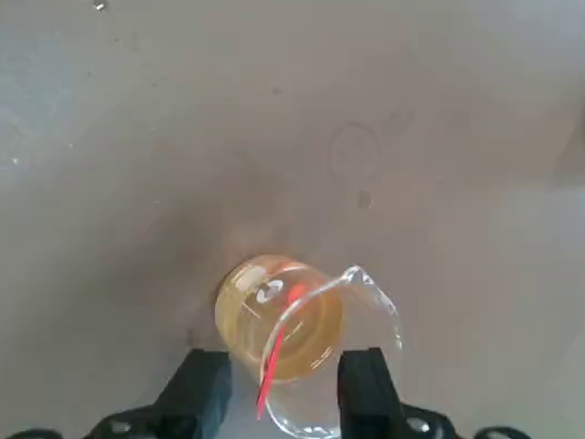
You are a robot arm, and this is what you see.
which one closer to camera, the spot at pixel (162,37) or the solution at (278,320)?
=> solution at (278,320)
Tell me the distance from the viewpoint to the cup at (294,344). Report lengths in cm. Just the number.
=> 26
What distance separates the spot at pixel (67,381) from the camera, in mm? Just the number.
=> 243
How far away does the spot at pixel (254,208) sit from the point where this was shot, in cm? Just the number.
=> 28
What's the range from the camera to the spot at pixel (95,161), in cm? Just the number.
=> 24
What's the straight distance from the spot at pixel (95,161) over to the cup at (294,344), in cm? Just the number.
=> 15
